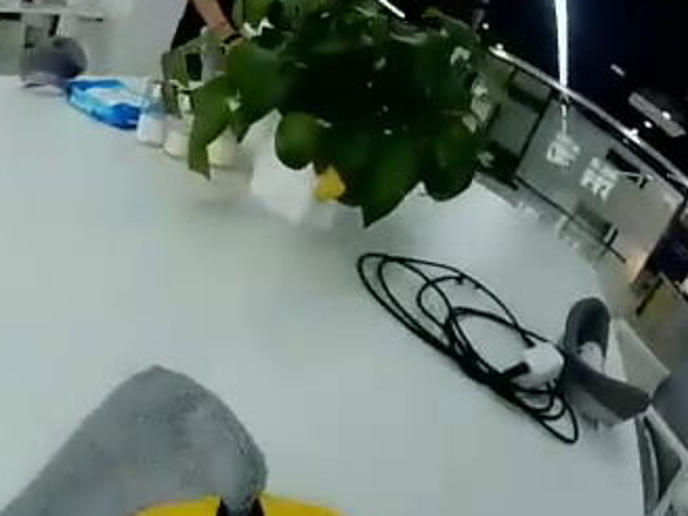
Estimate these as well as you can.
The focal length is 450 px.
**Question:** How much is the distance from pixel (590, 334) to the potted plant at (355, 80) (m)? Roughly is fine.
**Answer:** approx 0.43m

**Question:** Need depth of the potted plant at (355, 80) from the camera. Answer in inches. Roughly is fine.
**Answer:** 16in or so.

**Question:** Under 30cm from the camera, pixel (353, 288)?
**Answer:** no

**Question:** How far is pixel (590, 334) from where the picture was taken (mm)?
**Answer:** I'd say 519mm.

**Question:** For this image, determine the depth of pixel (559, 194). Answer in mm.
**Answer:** About 4665mm from the camera.

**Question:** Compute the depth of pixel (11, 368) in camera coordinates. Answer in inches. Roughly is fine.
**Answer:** About 8in from the camera.

